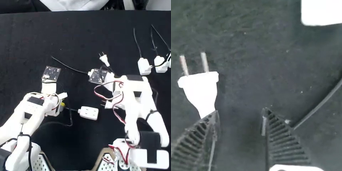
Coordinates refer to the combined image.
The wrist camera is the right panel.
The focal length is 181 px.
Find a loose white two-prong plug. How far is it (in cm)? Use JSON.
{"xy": [200, 89], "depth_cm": 12.3}
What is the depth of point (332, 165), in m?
0.170
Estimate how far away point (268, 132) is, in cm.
10.1
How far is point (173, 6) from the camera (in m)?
0.102
